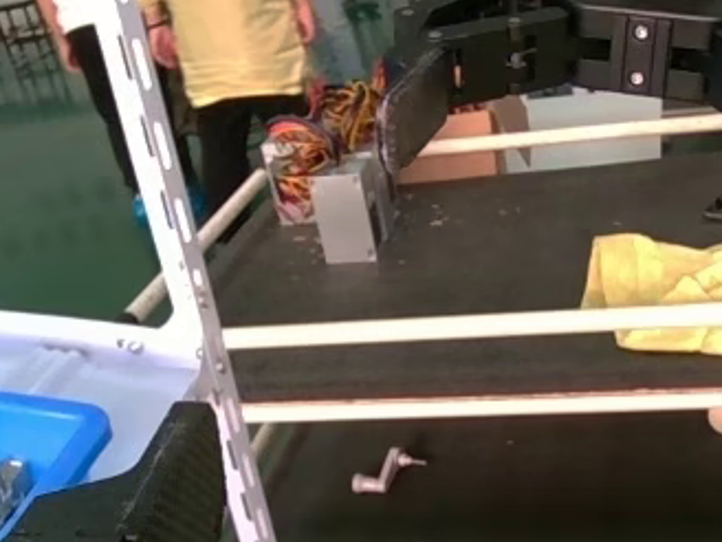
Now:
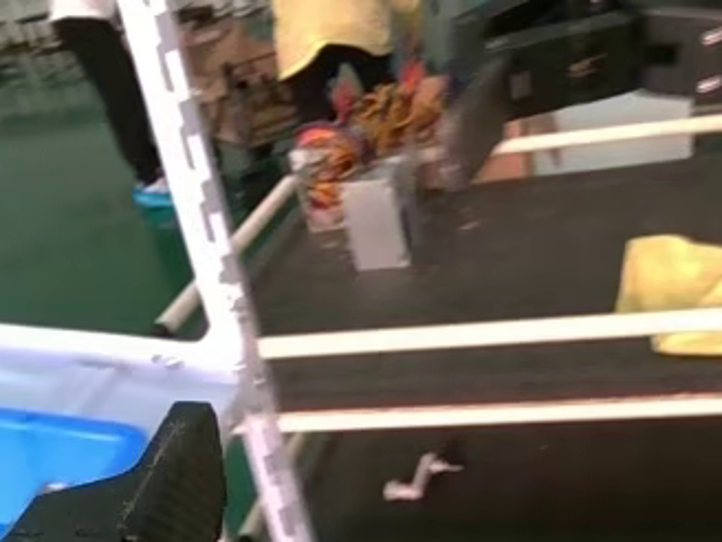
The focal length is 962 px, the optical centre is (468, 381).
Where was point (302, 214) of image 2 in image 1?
[274, 207]
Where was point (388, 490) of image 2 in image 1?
[354, 483]
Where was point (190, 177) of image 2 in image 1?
[151, 164]
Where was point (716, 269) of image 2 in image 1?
[679, 268]
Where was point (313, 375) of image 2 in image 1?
[278, 366]
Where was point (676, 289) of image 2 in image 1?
[640, 287]
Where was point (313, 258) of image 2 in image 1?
[283, 252]
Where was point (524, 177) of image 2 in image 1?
[494, 175]
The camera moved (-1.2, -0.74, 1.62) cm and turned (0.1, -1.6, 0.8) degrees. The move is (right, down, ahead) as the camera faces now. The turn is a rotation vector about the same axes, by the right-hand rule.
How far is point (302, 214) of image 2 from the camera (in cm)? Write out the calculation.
Same point in image 1: (274, 207)
Lens distortion: small
Without the rotation = (274, 207) rotated by (-0.1, 1.6, -0.8) degrees = (299, 212)
Parallax in x = 299 − 302 = -3 px, too small to triangulate
Estimated depth ≈ 176.3 cm
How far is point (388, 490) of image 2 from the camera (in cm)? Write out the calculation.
Same point in image 1: (354, 483)
Lens distortion: small
Without the rotation = (354, 483) rotated by (-0.1, 1.6, -0.8) degrees = (383, 486)
Parallax in x = 383 − 388 = -5 px, too small to triangulate
Estimated depth ≈ 157.4 cm
